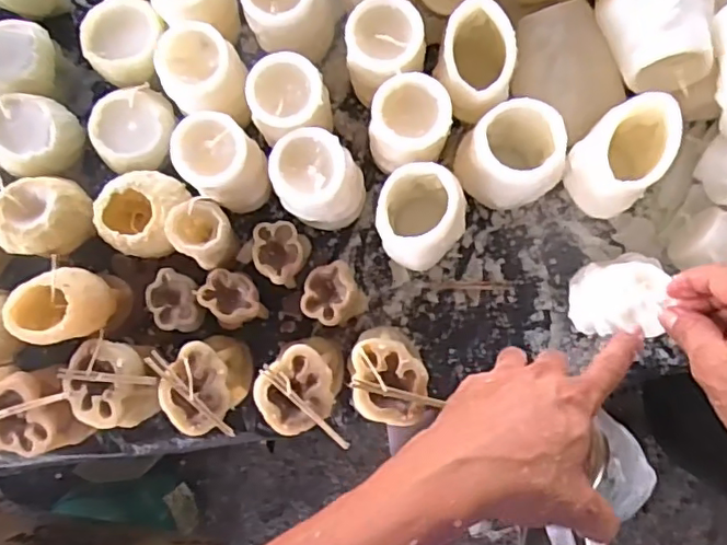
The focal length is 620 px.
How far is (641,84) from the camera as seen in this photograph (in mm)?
504

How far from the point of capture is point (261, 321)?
578mm

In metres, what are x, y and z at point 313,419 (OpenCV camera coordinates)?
(-0.040, 0.116, 0.491)

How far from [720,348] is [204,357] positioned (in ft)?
1.178

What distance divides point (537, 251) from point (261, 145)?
260 millimetres

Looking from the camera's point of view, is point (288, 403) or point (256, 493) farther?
point (256, 493)

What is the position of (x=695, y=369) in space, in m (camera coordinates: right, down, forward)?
(0.198, 0.058, 0.385)

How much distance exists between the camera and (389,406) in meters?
0.491

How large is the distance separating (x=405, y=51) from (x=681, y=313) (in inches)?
10.64

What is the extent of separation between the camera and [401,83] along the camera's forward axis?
0.479 m

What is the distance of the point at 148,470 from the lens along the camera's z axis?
101.7cm

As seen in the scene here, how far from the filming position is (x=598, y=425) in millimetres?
395

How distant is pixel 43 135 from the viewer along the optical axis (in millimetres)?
534

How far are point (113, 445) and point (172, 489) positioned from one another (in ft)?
2.014

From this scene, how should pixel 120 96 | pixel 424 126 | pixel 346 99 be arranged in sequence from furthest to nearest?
pixel 346 99
pixel 120 96
pixel 424 126

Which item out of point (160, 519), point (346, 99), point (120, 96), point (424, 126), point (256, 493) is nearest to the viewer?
point (424, 126)

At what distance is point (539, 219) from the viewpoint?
56.6 centimetres

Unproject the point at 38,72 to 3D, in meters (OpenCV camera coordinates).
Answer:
(-0.289, -0.178, 0.541)

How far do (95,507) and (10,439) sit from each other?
55.5 cm

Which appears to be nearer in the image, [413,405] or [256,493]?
[413,405]

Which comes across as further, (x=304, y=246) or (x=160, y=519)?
(x=160, y=519)

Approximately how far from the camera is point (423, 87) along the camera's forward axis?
0.479 meters

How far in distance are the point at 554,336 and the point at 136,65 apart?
17.14 inches
